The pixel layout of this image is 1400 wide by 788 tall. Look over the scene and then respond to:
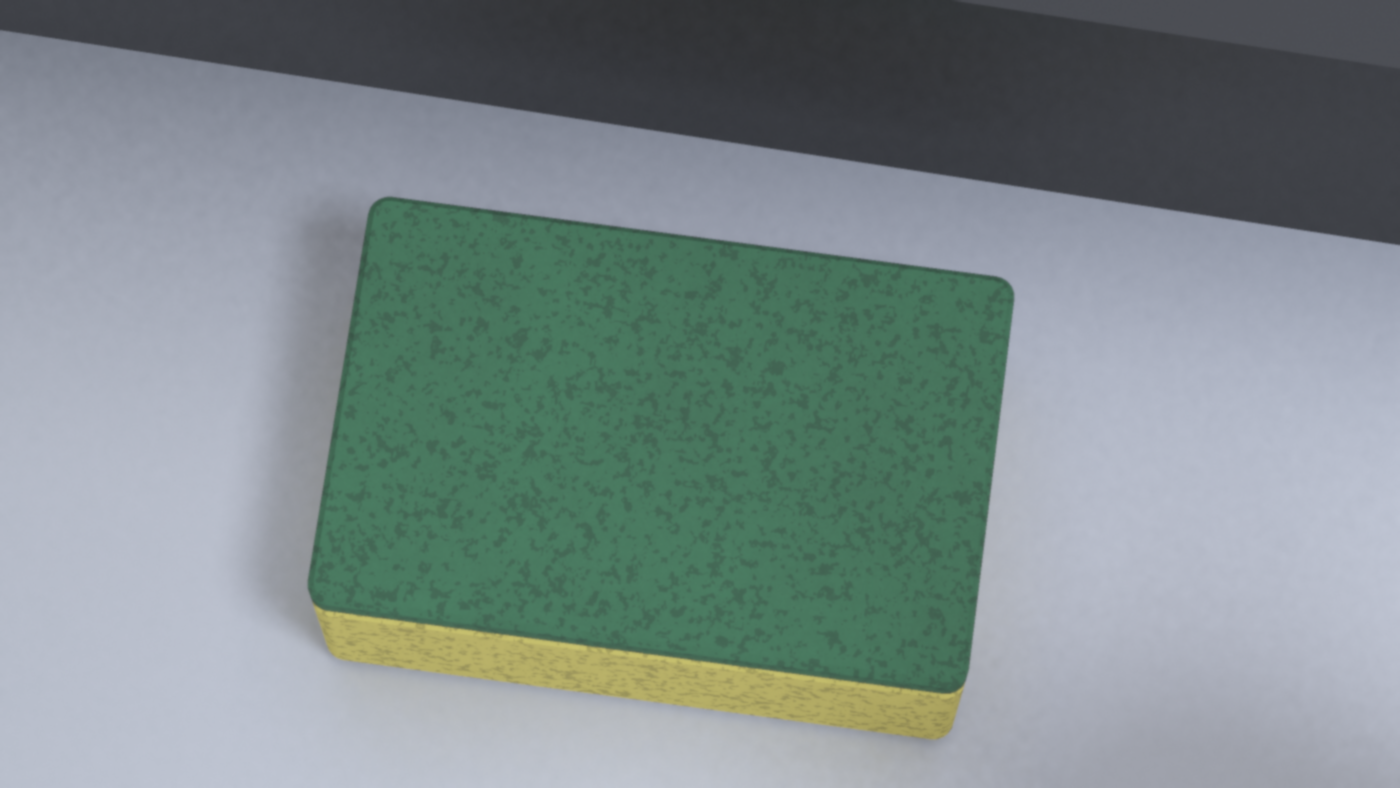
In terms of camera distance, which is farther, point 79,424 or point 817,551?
point 79,424

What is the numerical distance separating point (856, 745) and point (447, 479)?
7.8 centimetres

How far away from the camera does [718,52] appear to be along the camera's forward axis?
0.67 m

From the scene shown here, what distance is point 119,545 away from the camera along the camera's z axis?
0.69 meters

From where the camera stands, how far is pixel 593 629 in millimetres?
641

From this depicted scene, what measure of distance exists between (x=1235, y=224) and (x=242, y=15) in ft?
0.51

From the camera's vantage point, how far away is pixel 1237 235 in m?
0.70

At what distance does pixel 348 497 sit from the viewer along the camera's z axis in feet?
2.12

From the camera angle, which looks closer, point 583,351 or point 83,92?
point 583,351

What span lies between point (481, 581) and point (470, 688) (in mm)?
40

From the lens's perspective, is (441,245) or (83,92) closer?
(441,245)

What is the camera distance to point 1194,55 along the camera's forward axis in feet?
2.08

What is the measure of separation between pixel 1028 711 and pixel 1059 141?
8.6 centimetres

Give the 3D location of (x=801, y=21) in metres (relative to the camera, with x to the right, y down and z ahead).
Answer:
(0.015, -0.053, 0.647)

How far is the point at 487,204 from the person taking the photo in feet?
2.30

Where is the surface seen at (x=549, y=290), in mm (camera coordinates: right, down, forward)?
(-22, -15, 655)

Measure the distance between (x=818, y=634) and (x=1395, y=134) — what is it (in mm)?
111

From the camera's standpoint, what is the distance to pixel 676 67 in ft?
2.21

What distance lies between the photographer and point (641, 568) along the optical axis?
2.112 ft

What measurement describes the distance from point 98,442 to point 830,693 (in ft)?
0.40

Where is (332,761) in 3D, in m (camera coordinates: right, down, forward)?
(-0.055, 0.055, 0.676)
